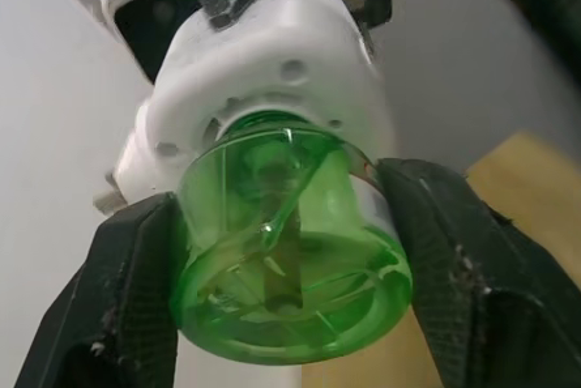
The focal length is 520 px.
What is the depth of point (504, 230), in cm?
7.1
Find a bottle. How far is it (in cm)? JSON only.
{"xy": [295, 272], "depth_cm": 8.5}
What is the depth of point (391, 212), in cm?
9.2
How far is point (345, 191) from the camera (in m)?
0.09
